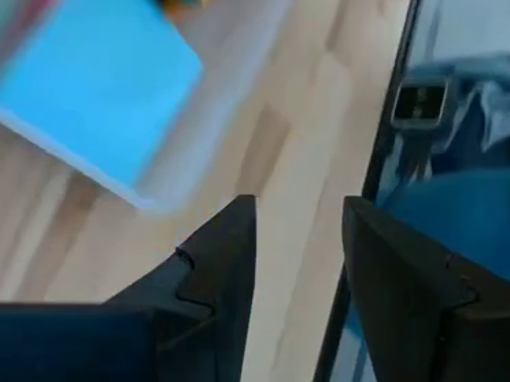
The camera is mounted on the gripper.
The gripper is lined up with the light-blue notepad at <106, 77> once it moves 8.5 centimeters left and 1.3 centimeters up.
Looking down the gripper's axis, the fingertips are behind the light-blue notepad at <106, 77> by 10.7 centimeters.
